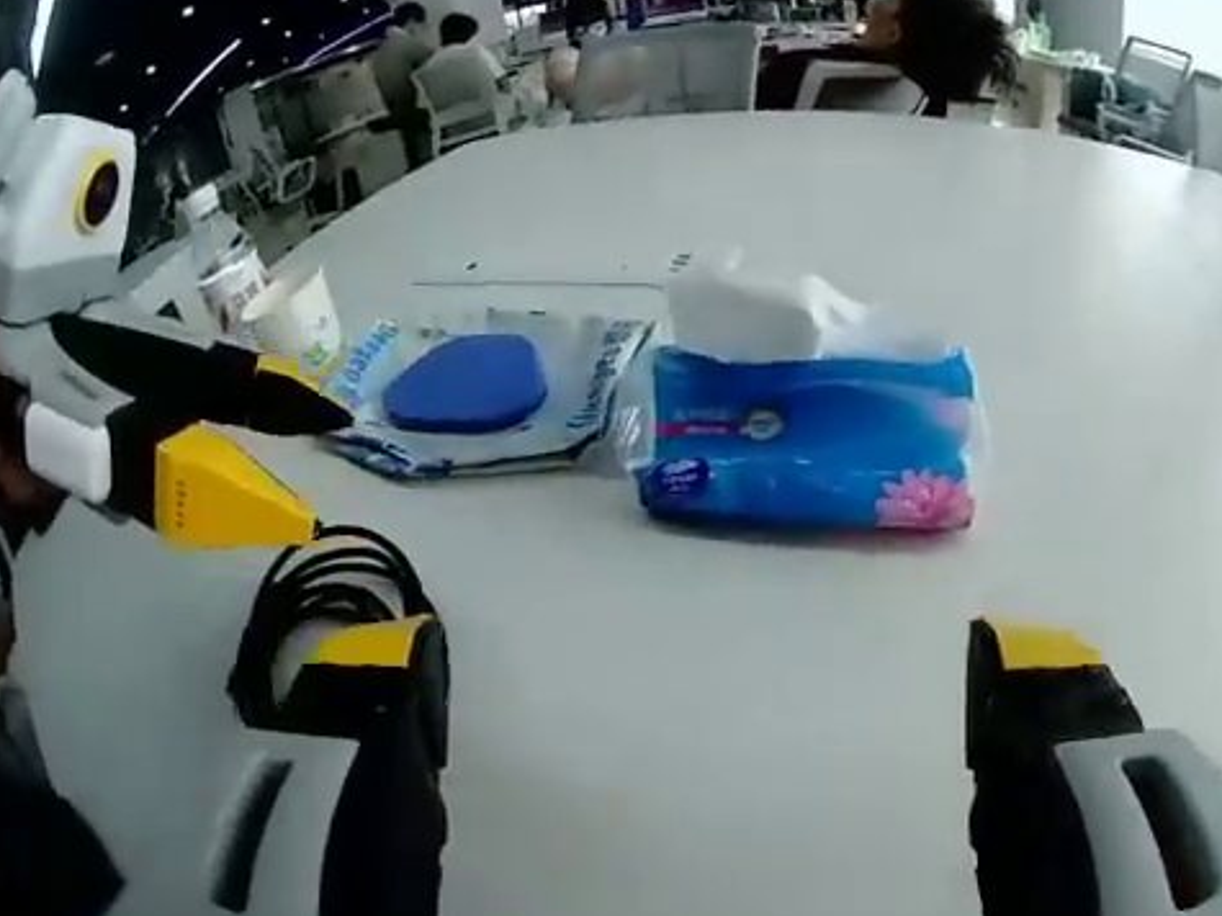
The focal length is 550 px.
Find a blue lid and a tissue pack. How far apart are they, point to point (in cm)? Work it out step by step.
Blue lid: pixel (474, 387), depth ≈ 29.3 cm
Tissue pack: pixel (834, 441), depth ≈ 20.9 cm
Gap in the image plane ≈ 18.1 cm
Depth gap = 29.3 − 20.9 = 8.4 cm
Straight-line distance = √(gap in the image plane² + depth gap²) = √(18.1² + 8.4²) = 20.0 cm
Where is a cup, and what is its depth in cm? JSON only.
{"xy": [291, 317], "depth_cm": 28.8}
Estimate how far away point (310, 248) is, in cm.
66.7
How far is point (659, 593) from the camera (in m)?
0.20
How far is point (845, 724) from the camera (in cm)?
15.0
